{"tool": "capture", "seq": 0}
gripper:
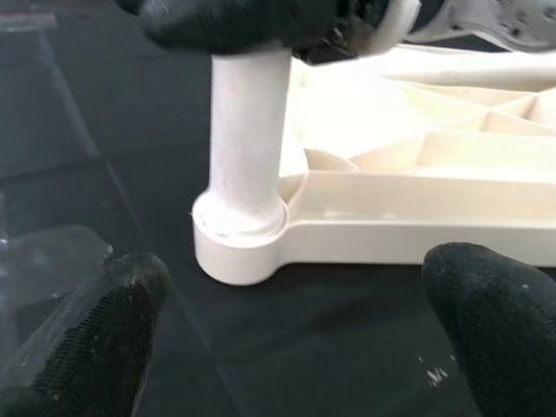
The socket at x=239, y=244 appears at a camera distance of 23.8 cm.
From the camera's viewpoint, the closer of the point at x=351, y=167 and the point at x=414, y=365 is the point at x=414, y=365.
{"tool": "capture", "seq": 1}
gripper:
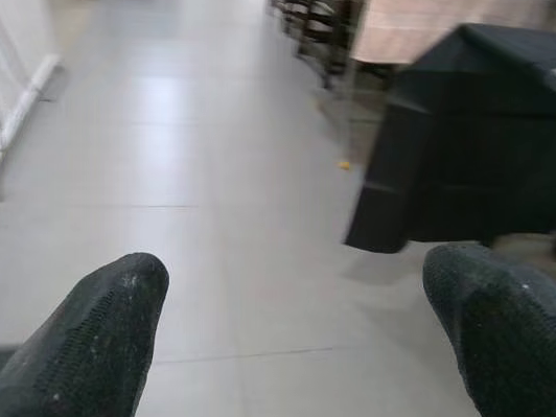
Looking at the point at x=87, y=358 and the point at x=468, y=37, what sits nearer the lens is the point at x=87, y=358.
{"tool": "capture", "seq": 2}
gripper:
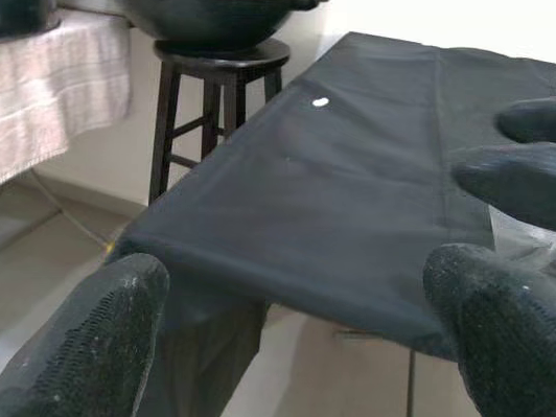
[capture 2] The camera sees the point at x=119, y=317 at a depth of 7.3 cm.
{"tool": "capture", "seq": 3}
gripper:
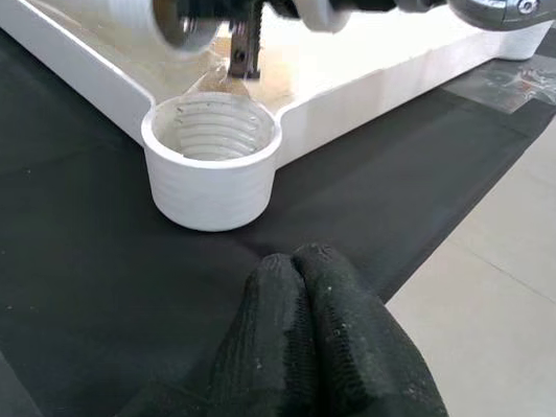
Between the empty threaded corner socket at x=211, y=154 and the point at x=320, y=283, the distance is 16.7 cm.
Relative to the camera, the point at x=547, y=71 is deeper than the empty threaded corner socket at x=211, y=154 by 22.7 cm.
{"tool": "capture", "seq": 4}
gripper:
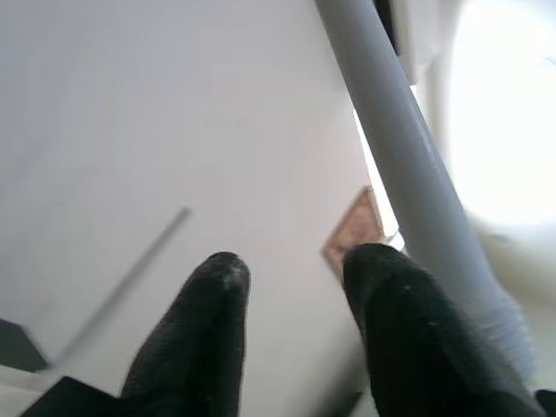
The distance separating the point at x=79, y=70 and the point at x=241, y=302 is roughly 81.8 cm.
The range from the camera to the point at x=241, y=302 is 8.7 cm.
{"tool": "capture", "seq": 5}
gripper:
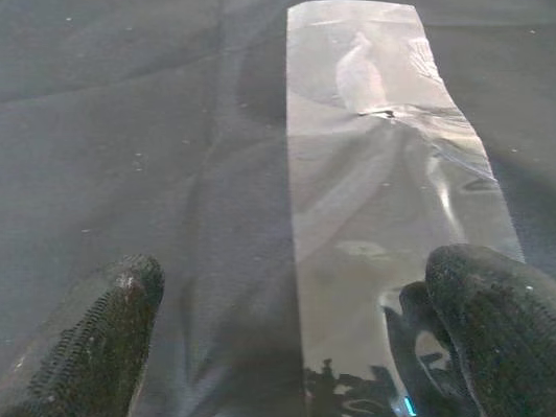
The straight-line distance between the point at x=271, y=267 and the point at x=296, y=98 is 7.7 cm.
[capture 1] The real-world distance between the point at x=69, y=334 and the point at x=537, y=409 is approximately 7.3 cm.
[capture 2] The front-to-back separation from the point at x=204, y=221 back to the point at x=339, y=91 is 26.0 cm.
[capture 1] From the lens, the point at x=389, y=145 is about 87.8 cm away.
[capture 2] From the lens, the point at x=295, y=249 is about 26.4 cm away.
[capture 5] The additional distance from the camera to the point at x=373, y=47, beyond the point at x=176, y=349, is 7.0 cm.
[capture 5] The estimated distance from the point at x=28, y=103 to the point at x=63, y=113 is 2.1 cm.
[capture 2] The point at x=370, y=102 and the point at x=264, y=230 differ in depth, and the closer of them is the point at x=264, y=230.
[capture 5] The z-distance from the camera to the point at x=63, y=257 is 13.5 cm.
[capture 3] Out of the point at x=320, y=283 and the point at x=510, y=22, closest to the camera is the point at x=320, y=283.
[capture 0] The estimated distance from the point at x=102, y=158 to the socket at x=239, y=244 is 16.8 cm.
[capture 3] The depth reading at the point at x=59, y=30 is 22.5 cm.
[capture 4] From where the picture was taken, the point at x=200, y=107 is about 88.5 cm away.
